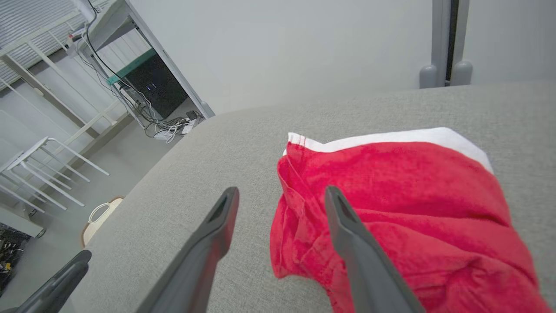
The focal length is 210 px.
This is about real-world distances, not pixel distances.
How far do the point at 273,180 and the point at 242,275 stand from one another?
11.8 centimetres

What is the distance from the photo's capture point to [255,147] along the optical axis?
0.358 m

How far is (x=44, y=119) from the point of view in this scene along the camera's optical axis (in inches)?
84.05

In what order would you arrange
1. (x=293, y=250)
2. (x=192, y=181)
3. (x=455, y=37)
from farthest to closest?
1. (x=455, y=37)
2. (x=192, y=181)
3. (x=293, y=250)

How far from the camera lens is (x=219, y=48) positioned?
810 millimetres

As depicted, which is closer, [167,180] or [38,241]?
[167,180]

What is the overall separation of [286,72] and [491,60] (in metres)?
0.557

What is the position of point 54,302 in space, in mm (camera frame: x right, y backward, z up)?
(-198, -177, -114)

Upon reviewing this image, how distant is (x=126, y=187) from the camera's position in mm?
1454

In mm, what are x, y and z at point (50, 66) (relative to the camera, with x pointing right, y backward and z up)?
(-2358, -2086, 1117)

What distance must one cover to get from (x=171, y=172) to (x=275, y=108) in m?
0.254

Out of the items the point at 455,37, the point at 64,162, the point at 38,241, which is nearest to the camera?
the point at 455,37

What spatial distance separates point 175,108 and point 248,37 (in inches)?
64.46

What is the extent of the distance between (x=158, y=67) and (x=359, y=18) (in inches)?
77.75

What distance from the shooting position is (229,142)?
415 millimetres

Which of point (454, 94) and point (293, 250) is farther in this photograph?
point (454, 94)

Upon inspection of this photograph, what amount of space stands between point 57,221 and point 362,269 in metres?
2.420

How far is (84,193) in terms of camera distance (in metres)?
1.749

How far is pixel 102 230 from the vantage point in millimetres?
424

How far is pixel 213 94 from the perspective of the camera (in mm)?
1043

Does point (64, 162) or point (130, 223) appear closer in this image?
point (130, 223)

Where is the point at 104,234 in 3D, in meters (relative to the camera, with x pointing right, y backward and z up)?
(-0.338, -0.409, -0.117)

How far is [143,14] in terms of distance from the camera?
84.2cm
